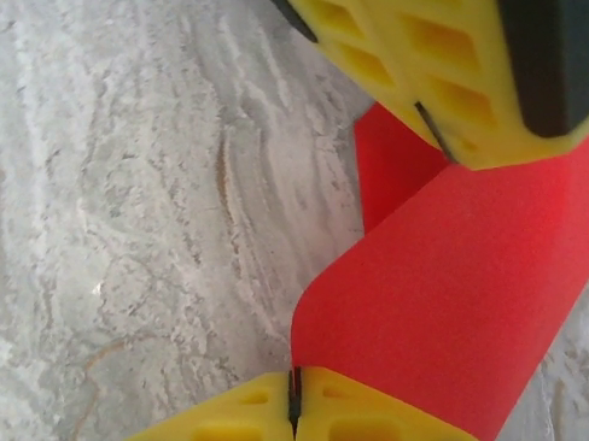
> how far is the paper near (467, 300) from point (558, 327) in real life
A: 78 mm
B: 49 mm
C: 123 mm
B
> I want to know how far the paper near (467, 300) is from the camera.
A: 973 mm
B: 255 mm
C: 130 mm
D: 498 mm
C
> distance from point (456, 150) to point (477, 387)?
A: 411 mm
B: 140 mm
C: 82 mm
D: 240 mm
C
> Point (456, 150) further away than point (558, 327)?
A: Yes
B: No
B
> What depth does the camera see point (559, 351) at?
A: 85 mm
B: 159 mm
B
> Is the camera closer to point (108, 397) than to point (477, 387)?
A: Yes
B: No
A
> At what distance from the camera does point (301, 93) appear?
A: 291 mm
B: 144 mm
B
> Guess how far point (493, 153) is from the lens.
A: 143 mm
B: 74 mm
B
